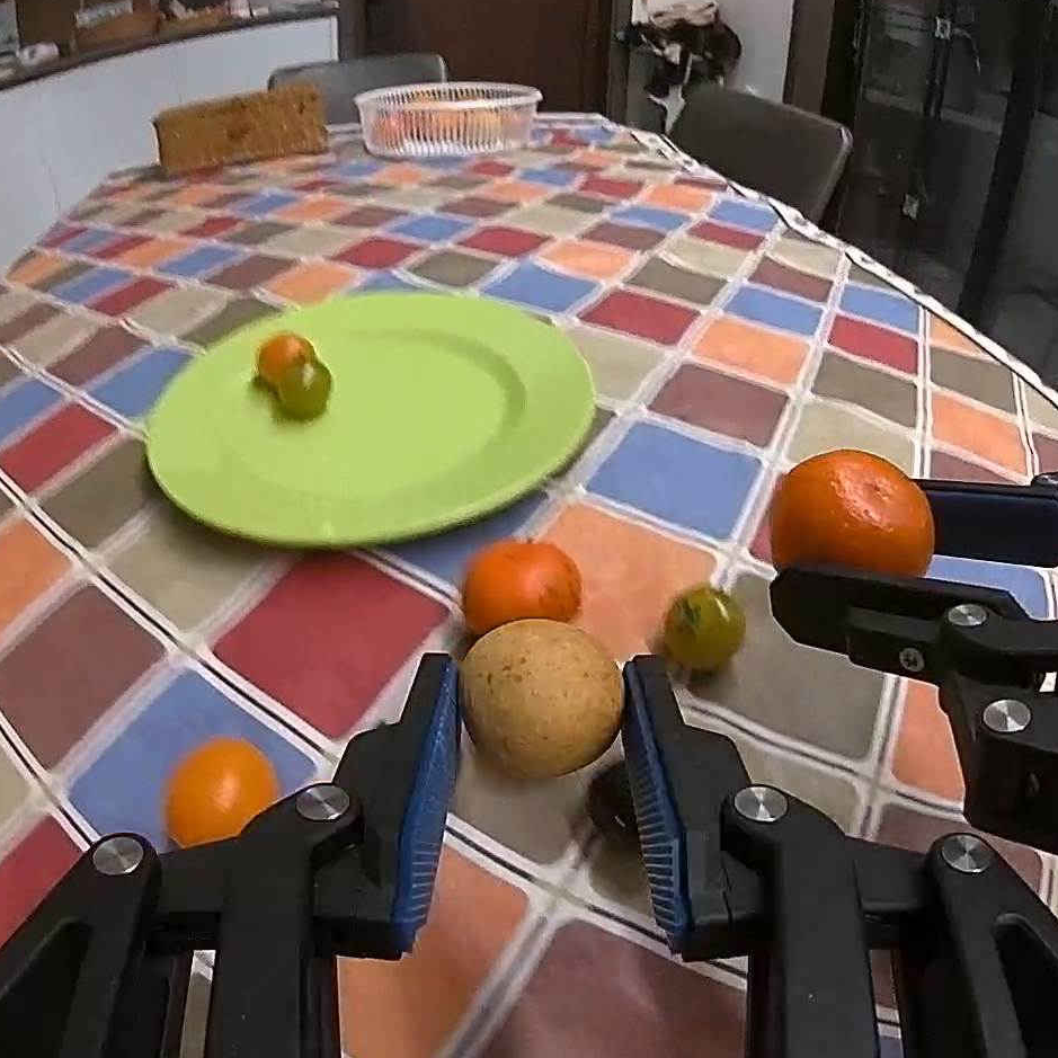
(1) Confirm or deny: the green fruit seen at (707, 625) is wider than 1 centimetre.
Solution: yes
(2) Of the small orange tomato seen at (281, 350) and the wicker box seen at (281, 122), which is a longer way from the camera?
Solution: the wicker box
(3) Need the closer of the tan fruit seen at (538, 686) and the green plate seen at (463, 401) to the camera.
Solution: the tan fruit
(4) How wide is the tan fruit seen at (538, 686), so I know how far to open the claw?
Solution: 2.6 centimetres
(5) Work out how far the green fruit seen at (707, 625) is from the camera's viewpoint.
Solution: 21.6 centimetres
